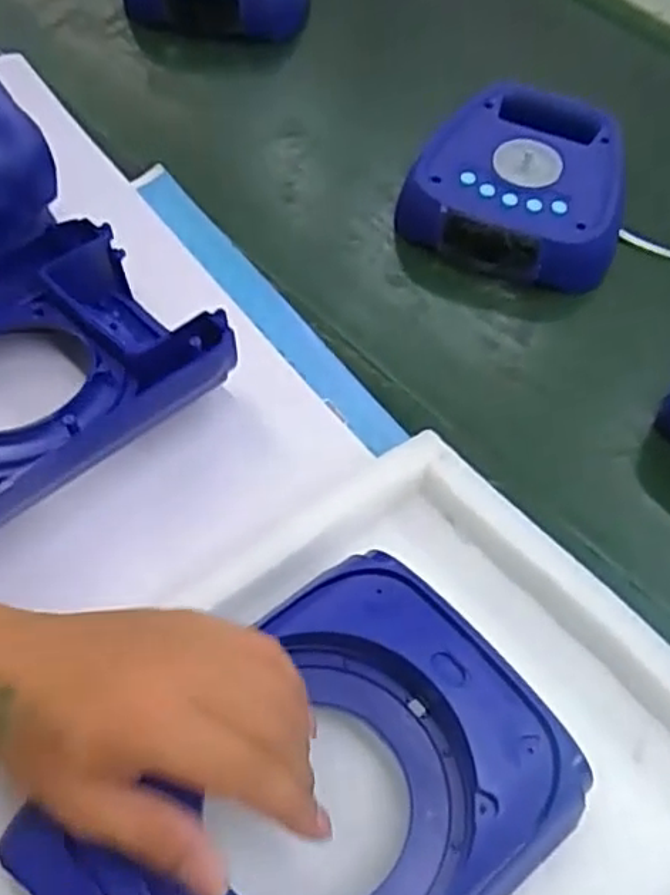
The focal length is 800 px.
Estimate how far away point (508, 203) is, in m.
0.595
